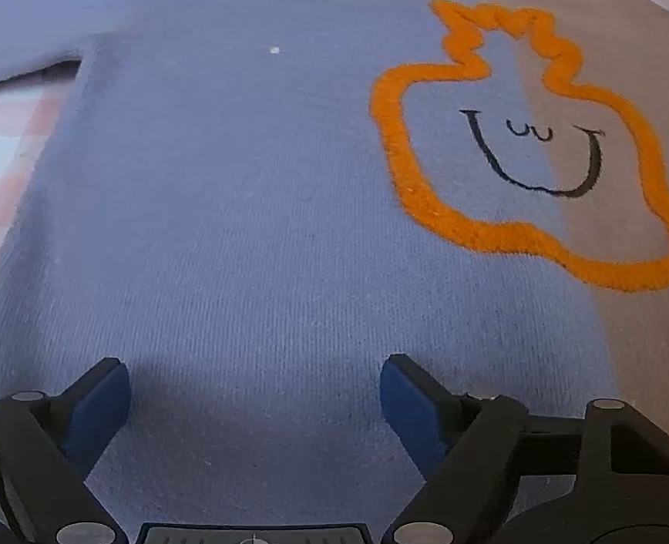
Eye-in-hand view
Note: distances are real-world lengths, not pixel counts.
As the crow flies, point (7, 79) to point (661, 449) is 30.1 centimetres.
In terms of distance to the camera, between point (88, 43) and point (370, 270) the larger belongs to point (88, 43).
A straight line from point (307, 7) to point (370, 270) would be 17.1 centimetres long.
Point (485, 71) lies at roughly 26.4 centimetres from the camera.
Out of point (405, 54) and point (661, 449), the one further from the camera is point (405, 54).
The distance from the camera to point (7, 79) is 24.5 centimetres.
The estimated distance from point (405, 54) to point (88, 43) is 15.2 centimetres.
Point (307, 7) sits 28.2 centimetres from the camera.
